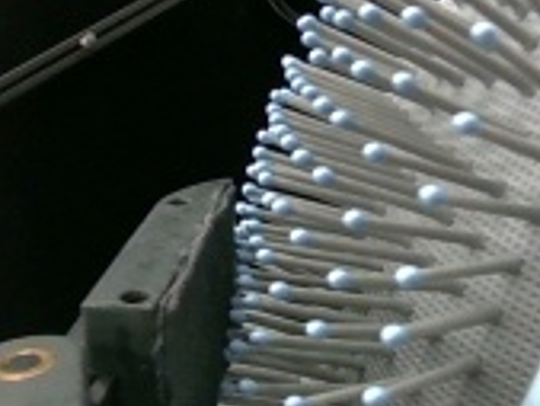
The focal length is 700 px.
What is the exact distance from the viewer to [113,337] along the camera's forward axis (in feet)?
0.258

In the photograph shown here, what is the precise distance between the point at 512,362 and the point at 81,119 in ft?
4.126

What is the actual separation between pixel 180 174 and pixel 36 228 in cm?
27.3

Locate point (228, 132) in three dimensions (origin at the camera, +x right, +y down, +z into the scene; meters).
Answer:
(-0.078, -0.140, 1.403)

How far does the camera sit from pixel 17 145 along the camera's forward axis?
1.226 meters

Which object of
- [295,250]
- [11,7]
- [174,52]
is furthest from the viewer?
[174,52]

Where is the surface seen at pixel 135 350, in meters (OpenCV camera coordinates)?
(-0.014, 0.016, 0.078)

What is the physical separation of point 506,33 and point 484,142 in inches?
0.53

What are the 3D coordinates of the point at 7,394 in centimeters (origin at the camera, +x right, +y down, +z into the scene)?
(-2.5, 1.9, 7.2)

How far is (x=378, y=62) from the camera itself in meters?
0.093

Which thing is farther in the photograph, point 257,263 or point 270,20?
point 270,20

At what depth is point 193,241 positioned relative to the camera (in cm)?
9.3

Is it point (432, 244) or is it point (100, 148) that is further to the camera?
point (100, 148)

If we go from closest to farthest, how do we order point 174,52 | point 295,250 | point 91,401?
point 91,401, point 295,250, point 174,52

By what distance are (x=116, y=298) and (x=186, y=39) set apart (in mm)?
1324

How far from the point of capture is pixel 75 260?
1.290 m

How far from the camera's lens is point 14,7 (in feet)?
4.024

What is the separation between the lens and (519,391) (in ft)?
0.244

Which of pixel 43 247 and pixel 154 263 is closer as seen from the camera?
pixel 154 263

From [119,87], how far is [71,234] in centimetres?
27.7

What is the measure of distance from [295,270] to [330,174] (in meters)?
0.017

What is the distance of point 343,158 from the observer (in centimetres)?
9.6

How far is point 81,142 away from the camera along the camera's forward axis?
4.181 ft
